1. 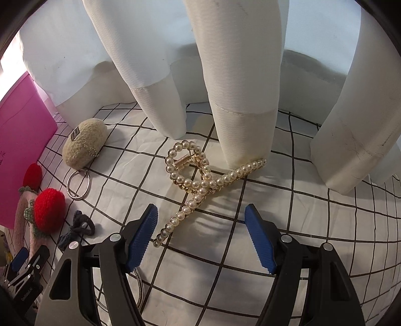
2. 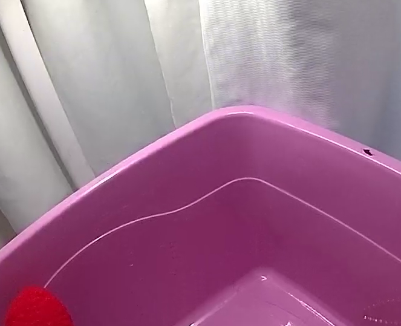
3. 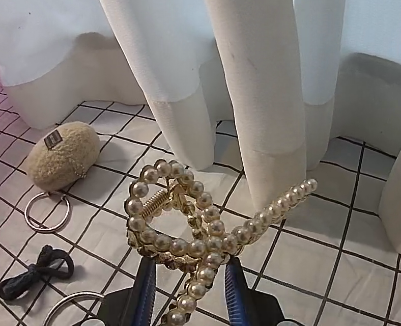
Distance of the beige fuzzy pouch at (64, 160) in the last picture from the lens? 254mm
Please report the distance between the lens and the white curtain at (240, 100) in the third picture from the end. 76mm
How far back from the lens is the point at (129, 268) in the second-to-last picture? 304mm
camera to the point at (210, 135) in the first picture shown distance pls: 167mm
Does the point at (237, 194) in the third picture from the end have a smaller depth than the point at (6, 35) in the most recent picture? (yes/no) yes
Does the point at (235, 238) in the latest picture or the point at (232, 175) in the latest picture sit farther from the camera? the point at (232, 175) in the latest picture
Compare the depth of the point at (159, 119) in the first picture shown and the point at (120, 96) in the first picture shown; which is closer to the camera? the point at (159, 119) in the first picture shown
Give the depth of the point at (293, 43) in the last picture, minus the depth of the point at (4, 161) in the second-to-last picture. -267mm
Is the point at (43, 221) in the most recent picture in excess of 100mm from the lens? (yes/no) yes
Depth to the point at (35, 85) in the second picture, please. 407mm
